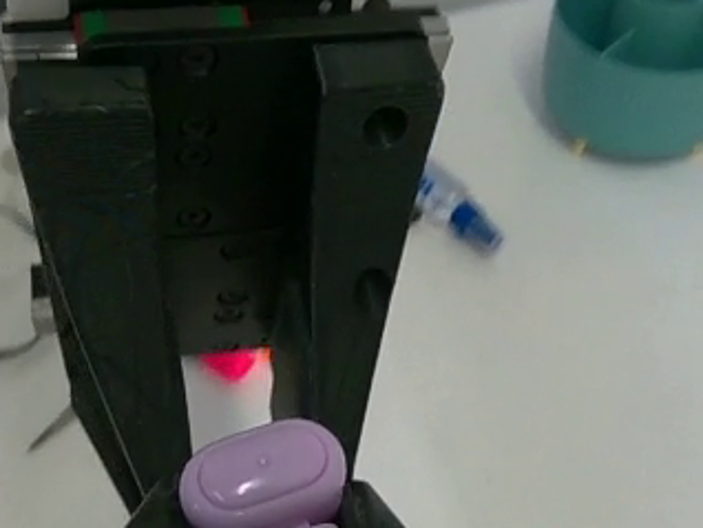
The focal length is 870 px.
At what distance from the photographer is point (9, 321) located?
1.995ft

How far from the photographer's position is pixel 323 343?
17.0 cm

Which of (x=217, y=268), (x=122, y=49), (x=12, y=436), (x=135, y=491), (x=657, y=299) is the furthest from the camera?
(x=657, y=299)

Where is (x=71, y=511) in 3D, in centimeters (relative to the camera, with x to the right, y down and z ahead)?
(-17.3, 15.3, 51.3)

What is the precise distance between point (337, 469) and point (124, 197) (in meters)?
0.060

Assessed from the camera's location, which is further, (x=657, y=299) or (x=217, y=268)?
(x=657, y=299)

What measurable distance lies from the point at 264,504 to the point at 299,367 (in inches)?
2.54

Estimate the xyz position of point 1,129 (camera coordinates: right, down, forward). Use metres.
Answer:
(-0.301, -0.116, 0.741)

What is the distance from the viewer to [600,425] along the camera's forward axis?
0.550 meters

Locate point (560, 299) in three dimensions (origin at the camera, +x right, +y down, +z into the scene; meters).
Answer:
(0.143, 0.026, 0.614)

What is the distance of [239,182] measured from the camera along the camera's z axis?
0.175 meters

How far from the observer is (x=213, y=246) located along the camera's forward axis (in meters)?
0.187

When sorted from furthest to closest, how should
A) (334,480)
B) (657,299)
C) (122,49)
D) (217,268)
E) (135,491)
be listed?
1. (657,299)
2. (217,268)
3. (135,491)
4. (122,49)
5. (334,480)

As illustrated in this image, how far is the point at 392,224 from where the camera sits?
166 millimetres

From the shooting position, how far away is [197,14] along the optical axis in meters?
0.152

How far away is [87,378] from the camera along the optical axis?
0.550ft

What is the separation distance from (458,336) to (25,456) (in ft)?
0.978

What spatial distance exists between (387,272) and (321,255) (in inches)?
0.57

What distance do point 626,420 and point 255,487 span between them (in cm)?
47.5

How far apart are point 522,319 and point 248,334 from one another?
41.3cm

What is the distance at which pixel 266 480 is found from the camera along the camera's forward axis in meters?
0.119

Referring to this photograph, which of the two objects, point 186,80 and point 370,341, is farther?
point 370,341
